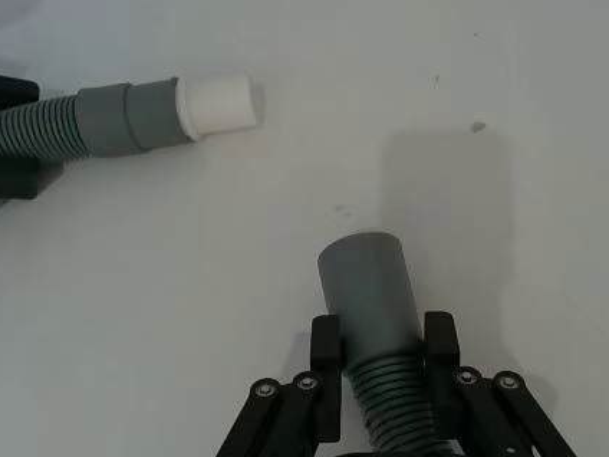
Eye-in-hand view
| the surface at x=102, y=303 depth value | 7.5 in |
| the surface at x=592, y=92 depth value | 7.1 in |
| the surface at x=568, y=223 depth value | 6.4 in |
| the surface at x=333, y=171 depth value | 7.5 in |
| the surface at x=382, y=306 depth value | 6.4 in |
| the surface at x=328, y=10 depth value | 8.7 in |
